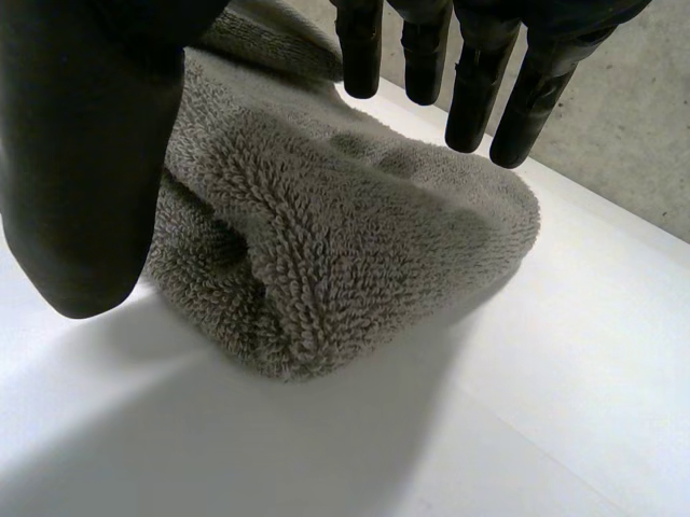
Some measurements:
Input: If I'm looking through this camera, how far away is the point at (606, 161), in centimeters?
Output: 56.6 cm.
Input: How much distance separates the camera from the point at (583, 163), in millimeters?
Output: 580 mm.
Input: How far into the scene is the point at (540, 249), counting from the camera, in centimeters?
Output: 37.7 cm.
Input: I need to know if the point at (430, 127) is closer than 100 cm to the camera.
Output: Yep.
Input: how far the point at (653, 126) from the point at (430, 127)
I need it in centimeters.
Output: 27.7 cm.
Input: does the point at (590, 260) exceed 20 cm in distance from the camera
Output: Yep.
